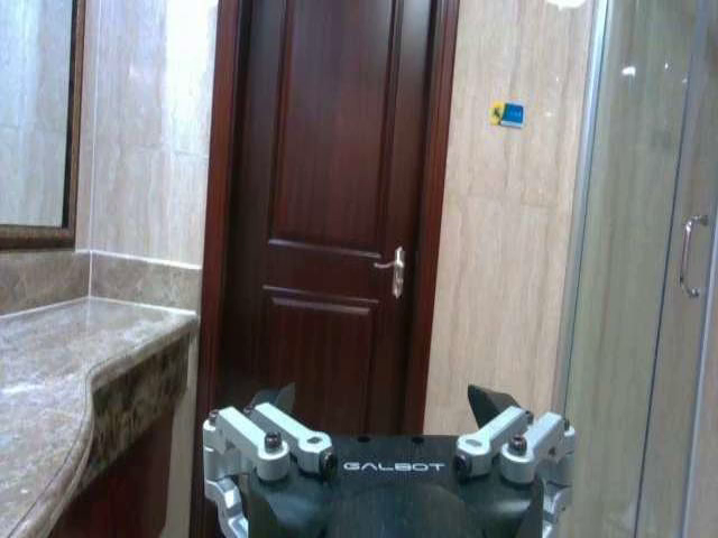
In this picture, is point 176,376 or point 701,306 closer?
point 701,306

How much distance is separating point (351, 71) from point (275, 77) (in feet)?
0.93

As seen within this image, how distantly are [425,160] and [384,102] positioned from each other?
241 millimetres

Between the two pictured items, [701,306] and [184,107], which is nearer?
[701,306]

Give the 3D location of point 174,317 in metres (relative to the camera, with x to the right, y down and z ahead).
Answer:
(-0.610, 0.111, 1.164)

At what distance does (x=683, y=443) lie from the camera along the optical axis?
934 mm

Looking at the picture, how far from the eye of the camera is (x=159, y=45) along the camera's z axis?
4.041 ft

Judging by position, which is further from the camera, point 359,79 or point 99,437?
point 359,79

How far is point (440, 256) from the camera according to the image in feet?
4.38

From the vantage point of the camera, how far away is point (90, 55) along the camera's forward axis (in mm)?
1209

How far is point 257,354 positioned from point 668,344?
4.225 ft

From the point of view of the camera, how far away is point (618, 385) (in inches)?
44.74

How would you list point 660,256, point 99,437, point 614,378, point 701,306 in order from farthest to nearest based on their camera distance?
point 614,378 > point 660,256 > point 701,306 > point 99,437

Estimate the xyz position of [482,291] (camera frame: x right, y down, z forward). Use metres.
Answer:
(0.434, 0.056, 1.352)

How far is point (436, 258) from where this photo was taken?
4.283 feet

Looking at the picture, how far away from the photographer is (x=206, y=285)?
1.25 m

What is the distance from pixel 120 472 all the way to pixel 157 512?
35.9 centimetres

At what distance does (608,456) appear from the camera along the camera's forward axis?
1.15 m

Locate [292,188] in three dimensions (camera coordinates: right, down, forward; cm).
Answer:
(-27.4, -23.3, 137.4)

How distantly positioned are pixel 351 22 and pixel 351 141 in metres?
0.33

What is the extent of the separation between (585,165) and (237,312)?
53.17 inches

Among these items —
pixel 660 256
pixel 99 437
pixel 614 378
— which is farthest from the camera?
pixel 614 378

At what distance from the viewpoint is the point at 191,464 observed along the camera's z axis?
127.3cm
